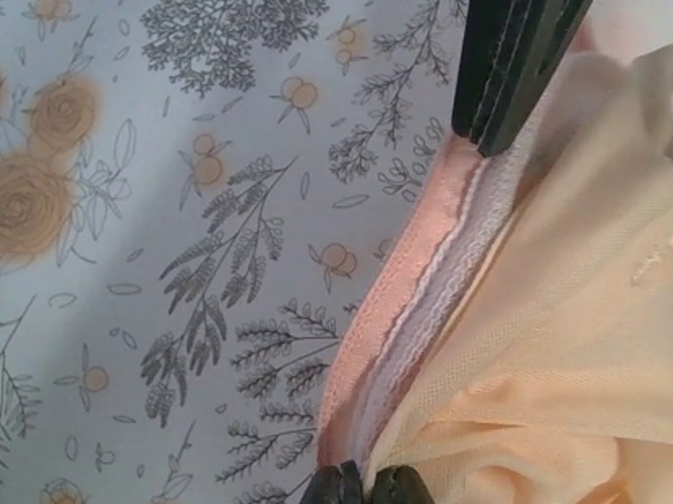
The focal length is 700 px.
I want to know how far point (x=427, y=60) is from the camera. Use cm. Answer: 27.4 cm
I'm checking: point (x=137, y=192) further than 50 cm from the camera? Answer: no
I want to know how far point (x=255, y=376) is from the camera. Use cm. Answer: 25.4 cm
